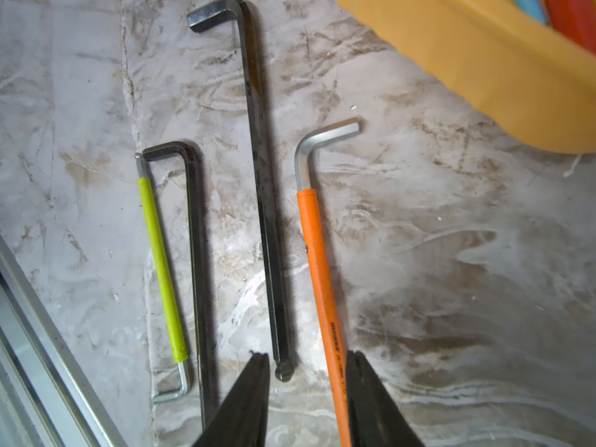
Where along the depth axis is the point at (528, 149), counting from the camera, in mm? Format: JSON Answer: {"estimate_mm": 118}
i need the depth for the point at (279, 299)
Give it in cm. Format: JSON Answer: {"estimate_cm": 14.9}
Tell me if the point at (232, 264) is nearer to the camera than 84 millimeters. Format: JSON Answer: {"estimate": false}
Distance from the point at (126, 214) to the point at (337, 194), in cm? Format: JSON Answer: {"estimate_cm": 16.0}
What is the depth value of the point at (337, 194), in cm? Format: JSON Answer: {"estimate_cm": 14.7}
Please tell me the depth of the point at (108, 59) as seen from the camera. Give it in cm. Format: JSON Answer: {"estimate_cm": 20.9}
